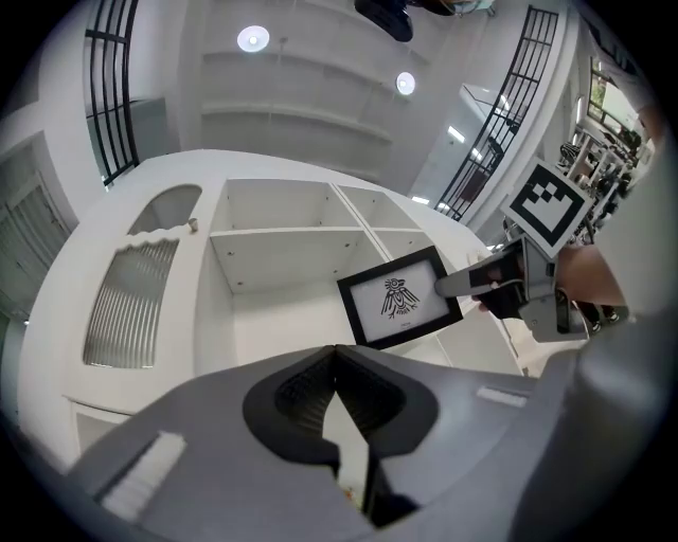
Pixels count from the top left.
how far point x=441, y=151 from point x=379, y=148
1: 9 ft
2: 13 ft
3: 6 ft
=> 3
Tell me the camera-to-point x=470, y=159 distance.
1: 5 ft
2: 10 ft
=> 2
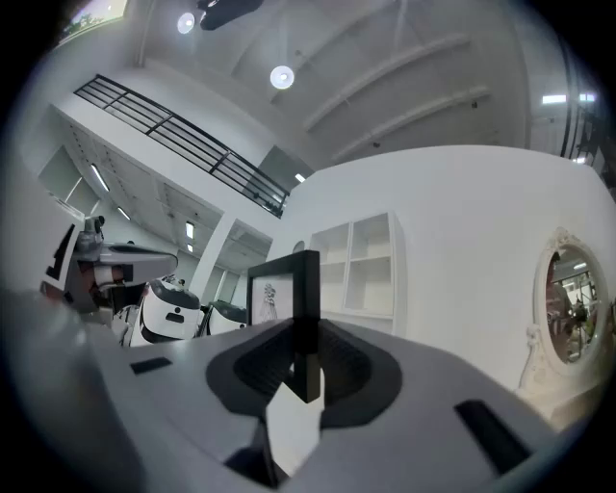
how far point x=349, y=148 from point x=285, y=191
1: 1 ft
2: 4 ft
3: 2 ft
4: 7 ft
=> 4
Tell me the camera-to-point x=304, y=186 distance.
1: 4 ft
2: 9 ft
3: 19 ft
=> 2
